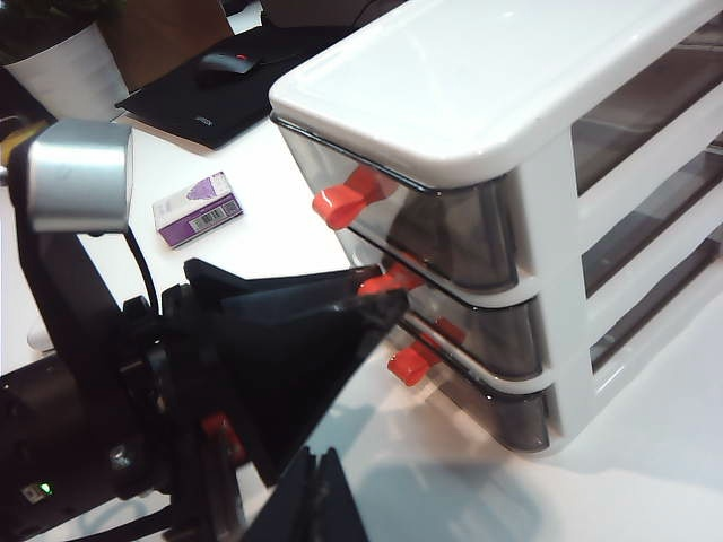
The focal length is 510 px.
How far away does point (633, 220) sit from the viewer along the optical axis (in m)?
0.22

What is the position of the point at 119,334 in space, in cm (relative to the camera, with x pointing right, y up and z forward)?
(-8.7, -2.3, 18.0)

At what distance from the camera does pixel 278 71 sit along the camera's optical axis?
2.211 feet

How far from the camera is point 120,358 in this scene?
0.563ft

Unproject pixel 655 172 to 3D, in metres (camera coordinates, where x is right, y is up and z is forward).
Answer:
(0.104, 0.035, 0.186)

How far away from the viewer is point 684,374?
0.24m

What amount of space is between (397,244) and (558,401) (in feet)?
0.30

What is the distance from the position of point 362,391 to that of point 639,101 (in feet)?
0.64

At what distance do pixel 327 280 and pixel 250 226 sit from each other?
0.838 ft

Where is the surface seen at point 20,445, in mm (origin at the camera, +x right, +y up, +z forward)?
(-114, -58, 168)

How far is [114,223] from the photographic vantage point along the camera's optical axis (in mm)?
142

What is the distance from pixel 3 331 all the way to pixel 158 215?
170 millimetres

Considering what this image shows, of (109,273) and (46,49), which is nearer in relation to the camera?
(109,273)

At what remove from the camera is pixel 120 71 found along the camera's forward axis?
2.886 ft

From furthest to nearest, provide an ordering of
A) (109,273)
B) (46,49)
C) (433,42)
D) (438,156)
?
(46,49) > (109,273) > (433,42) > (438,156)

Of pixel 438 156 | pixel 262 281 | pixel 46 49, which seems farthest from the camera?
pixel 46 49

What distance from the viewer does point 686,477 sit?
0.693ft

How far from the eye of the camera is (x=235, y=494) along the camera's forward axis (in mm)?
171

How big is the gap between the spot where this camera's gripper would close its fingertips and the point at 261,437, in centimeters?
8.0

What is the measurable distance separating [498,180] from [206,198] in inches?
14.53

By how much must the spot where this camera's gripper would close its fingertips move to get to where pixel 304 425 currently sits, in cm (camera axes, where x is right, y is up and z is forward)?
(-1.3, -1.6, 8.1)

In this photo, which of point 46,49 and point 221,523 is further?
point 46,49

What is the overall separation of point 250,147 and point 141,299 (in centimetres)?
40.9

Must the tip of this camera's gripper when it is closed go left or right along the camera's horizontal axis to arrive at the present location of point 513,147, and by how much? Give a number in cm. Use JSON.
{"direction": "right", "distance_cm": 4.8}

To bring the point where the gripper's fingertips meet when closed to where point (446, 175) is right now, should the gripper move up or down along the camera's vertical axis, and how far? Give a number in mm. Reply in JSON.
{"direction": "up", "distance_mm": 63}

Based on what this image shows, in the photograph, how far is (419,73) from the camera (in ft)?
0.61

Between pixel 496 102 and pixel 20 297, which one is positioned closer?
pixel 496 102
